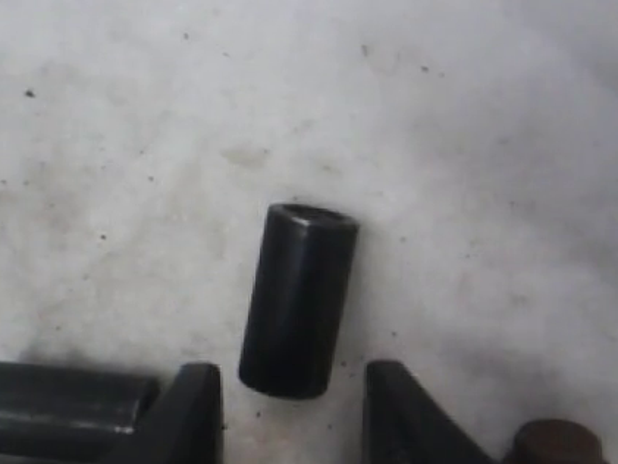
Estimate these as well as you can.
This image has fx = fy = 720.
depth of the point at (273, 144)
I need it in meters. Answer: ~0.142 m
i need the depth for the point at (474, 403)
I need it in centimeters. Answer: ~14.5 cm
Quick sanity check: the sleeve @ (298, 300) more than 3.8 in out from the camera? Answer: yes
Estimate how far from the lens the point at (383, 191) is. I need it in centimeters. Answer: ~14.1 cm
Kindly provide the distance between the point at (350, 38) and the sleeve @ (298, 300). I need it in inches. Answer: ~2.0 in
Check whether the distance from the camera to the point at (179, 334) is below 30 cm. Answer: yes
